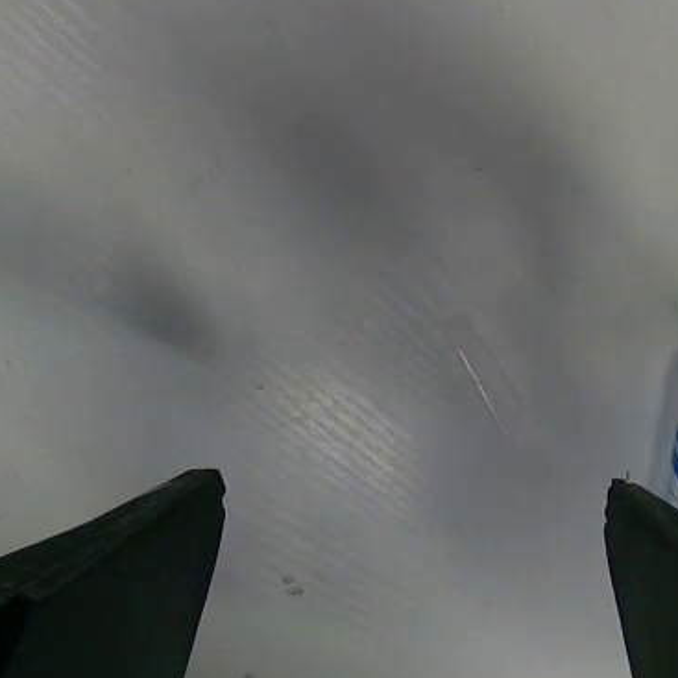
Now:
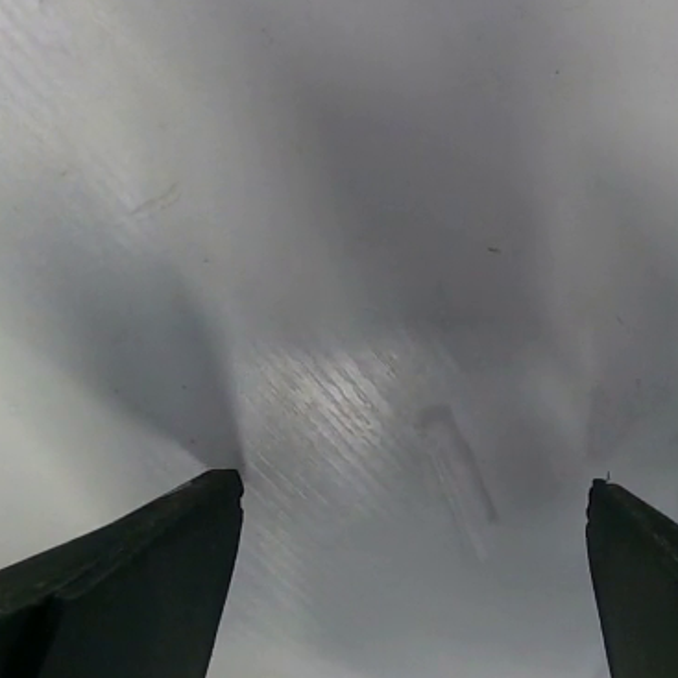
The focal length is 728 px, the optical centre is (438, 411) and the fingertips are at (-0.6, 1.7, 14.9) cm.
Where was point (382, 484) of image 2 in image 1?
[422, 393]
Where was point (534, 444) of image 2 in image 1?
[542, 333]
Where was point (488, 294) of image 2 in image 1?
[479, 210]
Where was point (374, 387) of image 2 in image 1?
[397, 310]
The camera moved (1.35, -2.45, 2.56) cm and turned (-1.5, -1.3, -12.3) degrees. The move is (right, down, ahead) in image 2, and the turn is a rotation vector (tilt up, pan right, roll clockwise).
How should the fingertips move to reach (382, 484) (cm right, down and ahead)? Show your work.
In image 1: (422, 393)
Lens distortion: small
Without the rotation = (422, 393) rotated by (1.5, 1.3, 12.3) degrees = (445, 373)
Parallax in y = 373 - 484 = -111 px
Pixels from centre = 373 - 411 = -38 px
Depth = (focal length * move down - pixels from centre * move ahead) / parallax = (728 * (-2.45) - (-38) * 2.56) / (-111) = (-1783.6 - (-97.28)) / (-111) = -1686.32 / (-111) = 15.2 cm
Right of the camera = (x - centre x) * depth / focal length = (382 - 438) * 15.2 / 728 = -1.2 cm
Down from the camera = (y - centre y) * depth / focal length = (484 - 411) * 15.2 / 728 = 1.5 cm
From the fingertips = (right, down, depth) - fingertips = (-1.2, 1.5, 15.2) - (-0.6, 1.7, 14.9) = (-0.6, -0.2, 0.3) cm
Between the fingers? yes
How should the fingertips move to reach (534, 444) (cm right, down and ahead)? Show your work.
In image 1: (542, 333)
Lens distortion: small
Without the rotation = (542, 333) rotated by (1.5, 1.3, 12.3) degrees = (575, 339)
Parallax in y = 339 - 444 = -105 px
Pixels from centre = 339 - 411 = -72 px
Depth = (focal length * move down - pixels from centre * move ahead) / parallax = (728 * (-2.45) - (-72) * 2.56) / (-105) = (-1783.6 - (-184.32)) / (-105) = -1599.28 / (-105) = 15.2 cm
Right of the camera = (x - centre x) * depth / focal length = (534 - 438) * 15.2 / 728 = 2.0 cm
Down from the camera = (y - centre y) * depth / focal length = (444 - 411) * 15.2 / 728 = 0.7 cm
From the fingertips = (right, down, depth) - fingertips = (2.0, 0.7, 15.2) - (-0.6, 1.7, 14.9) = (2.6, -1.0, 0.3) cm
Between the fingers? maybe
